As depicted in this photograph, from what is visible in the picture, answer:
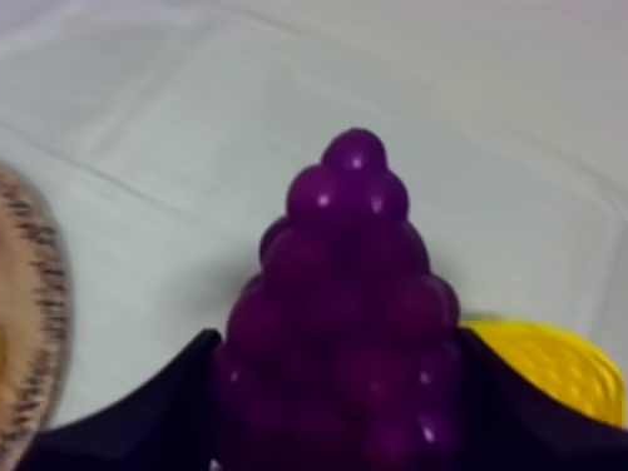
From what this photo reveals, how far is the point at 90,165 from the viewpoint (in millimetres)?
368

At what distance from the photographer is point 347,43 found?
41.0cm

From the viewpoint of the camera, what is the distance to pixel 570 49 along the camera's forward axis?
0.349m

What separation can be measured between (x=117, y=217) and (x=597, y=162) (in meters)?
0.415

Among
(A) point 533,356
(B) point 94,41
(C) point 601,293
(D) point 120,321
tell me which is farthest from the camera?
(B) point 94,41

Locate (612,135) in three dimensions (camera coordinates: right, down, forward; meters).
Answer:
(0.263, -0.090, 0.367)

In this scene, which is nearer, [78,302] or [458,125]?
[78,302]

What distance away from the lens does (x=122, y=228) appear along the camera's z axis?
0.356 m

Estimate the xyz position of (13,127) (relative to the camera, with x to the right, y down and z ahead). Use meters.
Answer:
(-0.275, -0.097, 0.375)

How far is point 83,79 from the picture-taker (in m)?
0.391

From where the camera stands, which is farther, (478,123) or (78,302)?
(478,123)

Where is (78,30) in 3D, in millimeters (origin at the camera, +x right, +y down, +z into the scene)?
(-234, -199, 407)

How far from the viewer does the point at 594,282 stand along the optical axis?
0.366 meters

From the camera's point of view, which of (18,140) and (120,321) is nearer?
(120,321)

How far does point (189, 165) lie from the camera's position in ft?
1.227

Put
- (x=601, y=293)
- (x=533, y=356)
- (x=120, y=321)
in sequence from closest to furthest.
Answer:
(x=533, y=356), (x=120, y=321), (x=601, y=293)

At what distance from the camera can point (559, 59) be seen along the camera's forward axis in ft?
1.170

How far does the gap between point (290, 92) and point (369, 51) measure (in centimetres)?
8.1

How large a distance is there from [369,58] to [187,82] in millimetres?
161

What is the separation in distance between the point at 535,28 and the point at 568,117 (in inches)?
3.31

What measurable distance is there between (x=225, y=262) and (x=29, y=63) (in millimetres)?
286

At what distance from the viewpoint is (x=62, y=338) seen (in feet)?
1.044

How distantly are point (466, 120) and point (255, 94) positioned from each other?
184 millimetres
